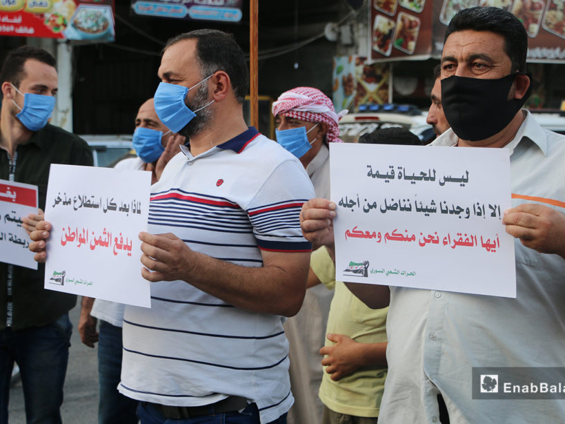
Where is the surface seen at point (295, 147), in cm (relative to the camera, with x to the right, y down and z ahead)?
(7, -35, 350)

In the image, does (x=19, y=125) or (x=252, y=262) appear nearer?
(x=252, y=262)

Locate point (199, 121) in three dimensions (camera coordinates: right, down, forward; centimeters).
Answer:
(-29, -32, 228)

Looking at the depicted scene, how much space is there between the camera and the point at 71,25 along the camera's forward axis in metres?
11.1

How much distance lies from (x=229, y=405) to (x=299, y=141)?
5.84ft

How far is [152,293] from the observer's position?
7.06 feet

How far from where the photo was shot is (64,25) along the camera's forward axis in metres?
11.0

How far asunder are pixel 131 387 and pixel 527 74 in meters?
1.58

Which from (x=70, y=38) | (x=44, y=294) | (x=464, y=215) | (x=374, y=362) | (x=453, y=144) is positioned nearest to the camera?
(x=464, y=215)

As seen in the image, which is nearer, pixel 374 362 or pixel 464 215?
pixel 464 215

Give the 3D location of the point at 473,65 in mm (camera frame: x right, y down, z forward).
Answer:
(562, -431, 1887)

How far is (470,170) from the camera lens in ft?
5.77

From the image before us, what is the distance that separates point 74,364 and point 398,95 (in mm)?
10463

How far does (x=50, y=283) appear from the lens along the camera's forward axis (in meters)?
2.50

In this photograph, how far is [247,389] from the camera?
2050mm

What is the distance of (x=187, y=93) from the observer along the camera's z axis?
227cm

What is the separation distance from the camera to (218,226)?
2066 mm

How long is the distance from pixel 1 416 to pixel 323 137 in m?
2.17

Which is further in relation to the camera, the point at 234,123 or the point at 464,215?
the point at 234,123

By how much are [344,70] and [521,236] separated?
511 inches

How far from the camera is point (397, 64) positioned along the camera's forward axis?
1425cm

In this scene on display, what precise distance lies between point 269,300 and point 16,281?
163 cm

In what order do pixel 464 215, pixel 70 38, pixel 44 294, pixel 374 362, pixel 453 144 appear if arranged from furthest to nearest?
pixel 70 38
pixel 44 294
pixel 374 362
pixel 453 144
pixel 464 215
